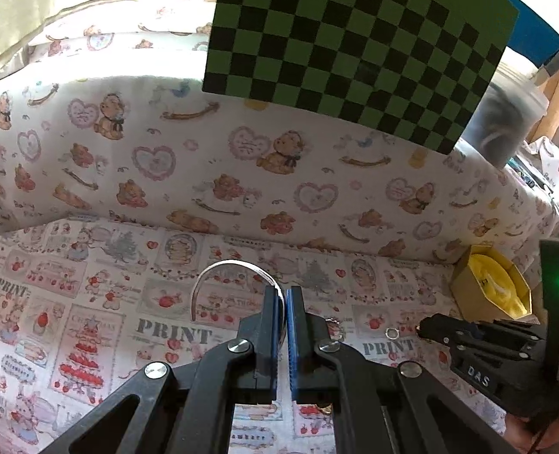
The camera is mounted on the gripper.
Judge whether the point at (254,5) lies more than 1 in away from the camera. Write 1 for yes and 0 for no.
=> 1
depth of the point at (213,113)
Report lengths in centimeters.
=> around 15.5 cm
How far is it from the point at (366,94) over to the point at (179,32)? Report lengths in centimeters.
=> around 19.4 cm
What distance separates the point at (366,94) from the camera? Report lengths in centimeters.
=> around 12.9 cm
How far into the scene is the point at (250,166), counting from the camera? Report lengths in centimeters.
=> around 18.6 cm
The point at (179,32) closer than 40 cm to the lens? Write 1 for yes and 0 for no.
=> 1
